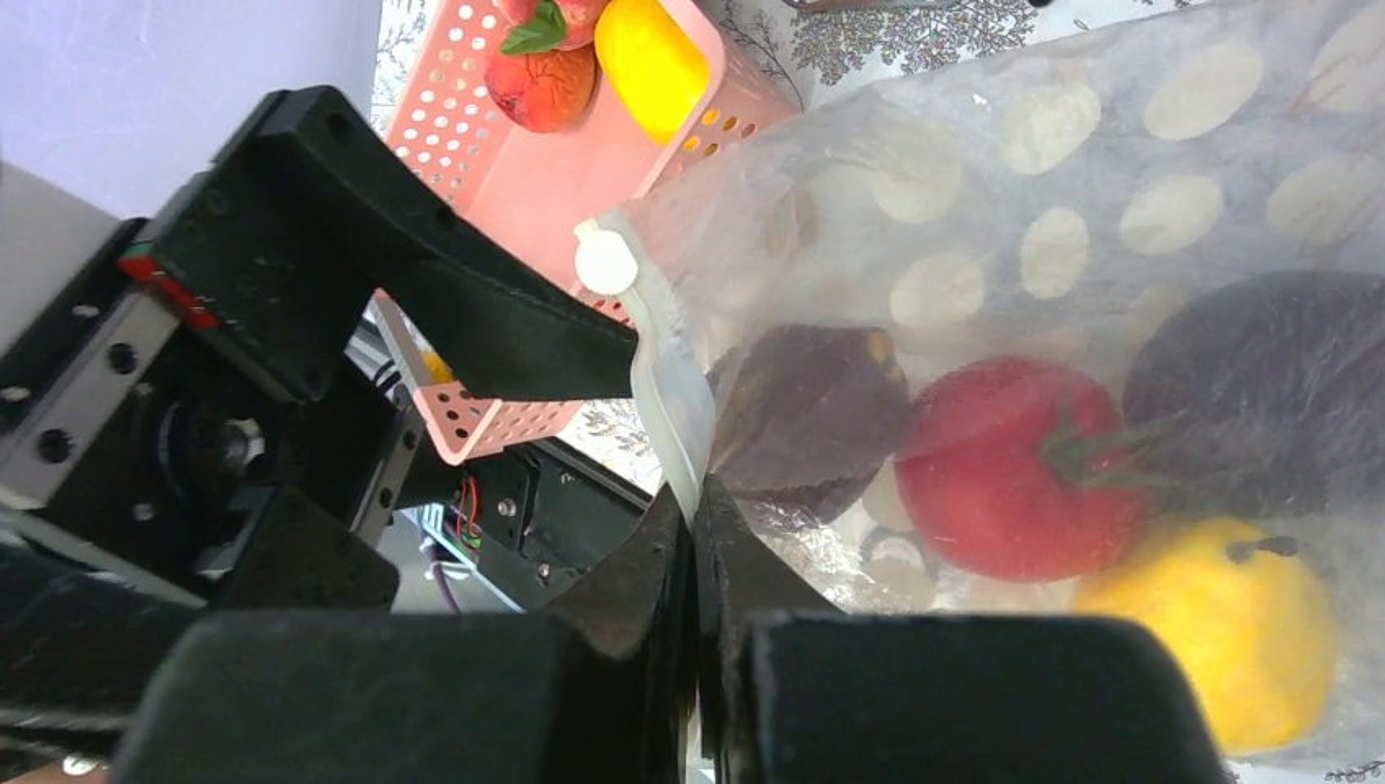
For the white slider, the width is 16 mm.
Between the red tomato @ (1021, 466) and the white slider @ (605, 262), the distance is 159 mm.
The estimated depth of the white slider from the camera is 176 mm.
